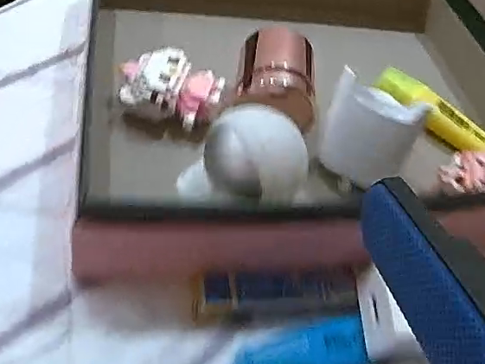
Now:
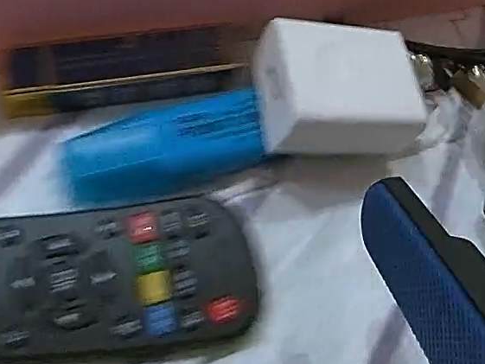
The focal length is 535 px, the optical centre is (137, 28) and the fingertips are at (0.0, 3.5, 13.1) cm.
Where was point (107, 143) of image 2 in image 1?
[275, 353]
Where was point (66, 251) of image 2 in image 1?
out of view
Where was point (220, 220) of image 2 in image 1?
out of view
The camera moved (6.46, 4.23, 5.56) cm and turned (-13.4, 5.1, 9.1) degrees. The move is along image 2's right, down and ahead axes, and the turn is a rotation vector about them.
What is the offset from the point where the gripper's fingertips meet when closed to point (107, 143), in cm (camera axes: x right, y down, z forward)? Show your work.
Match in image 1: (275, 353)
Lens distortion: too large to triangulate
Depth ≈ 15.4 cm
Right of the camera = (x - centre x) * depth / focal length = (107 - 137) * 15.4 / 535 = -0.9 cm
Down from the camera = (y - centre y) * depth / focal length = (143 - 28) * 15.4 / 535 = 3.3 cm
Offset = (right, down, depth) - fingertips = (-0.9, 3.3, 15.4) - (0.0, 3.5, 13.1) = (-0.9, -0.2, 2.3) cm
Is that point where the fingertips would close? no
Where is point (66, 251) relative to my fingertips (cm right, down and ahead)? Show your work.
Match in image 1: out of view, so can't triangulate
Depth ≈ 13.3 cm
Right of the camera ≈ -1.9 cm
Down from the camera ≈ 5.9 cm
Offset = (right, down, depth) - fingertips = (-1.9, 5.9, 13.3) - (0.0, 3.5, 13.1) = (-1.9, 2.4, 0.2) cm
Is that point where the fingertips would close? no
